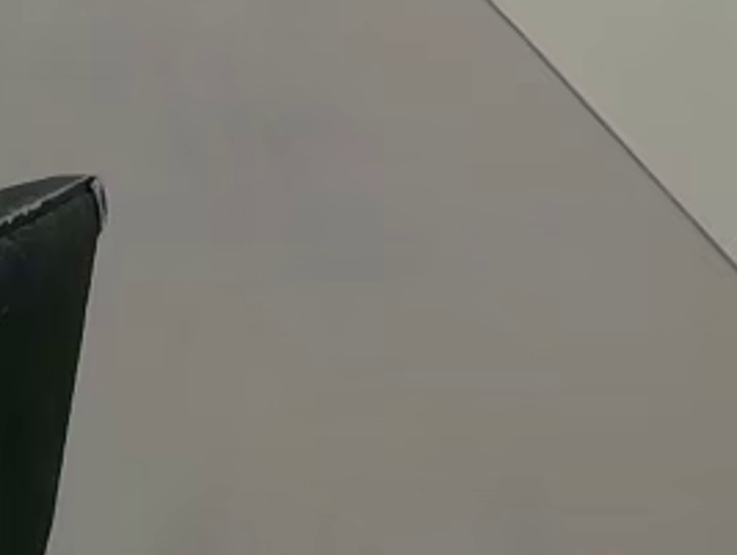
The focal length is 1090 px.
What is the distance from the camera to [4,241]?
3.01 inches

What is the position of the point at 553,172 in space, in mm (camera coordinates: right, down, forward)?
(59, -34, 343)

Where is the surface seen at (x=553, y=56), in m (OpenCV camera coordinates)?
(0.066, -0.079, 0.384)

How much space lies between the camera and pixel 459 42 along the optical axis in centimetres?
37.5

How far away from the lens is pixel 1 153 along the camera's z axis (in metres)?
0.289

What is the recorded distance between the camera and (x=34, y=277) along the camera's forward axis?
0.083 metres

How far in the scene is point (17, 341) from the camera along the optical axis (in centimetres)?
7.9

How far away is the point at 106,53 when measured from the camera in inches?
12.66

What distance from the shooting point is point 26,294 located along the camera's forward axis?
0.081m

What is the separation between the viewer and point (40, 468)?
83 millimetres

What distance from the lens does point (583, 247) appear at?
0.324m
